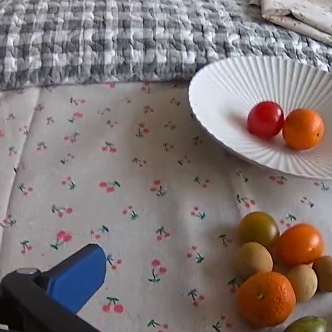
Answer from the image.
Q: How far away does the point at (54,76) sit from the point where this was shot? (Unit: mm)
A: 417mm
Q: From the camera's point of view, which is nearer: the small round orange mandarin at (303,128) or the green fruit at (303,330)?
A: the green fruit
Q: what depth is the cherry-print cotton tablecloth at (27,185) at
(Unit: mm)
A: 314mm
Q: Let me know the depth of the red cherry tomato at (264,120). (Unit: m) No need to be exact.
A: 0.35m
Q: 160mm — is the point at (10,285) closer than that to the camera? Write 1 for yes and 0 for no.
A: 1
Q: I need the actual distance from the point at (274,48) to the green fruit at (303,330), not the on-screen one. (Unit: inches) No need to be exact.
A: 15in
